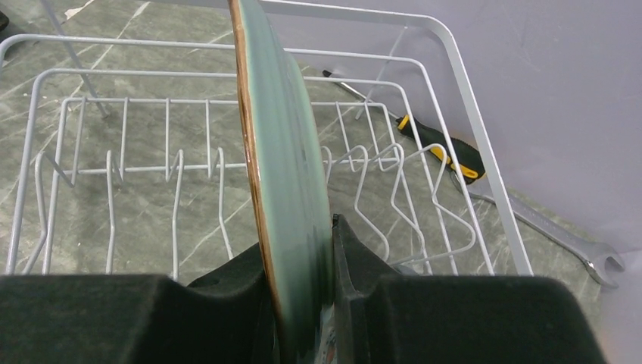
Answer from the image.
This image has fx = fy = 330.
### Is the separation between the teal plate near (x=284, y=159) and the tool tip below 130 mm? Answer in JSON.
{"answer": true}

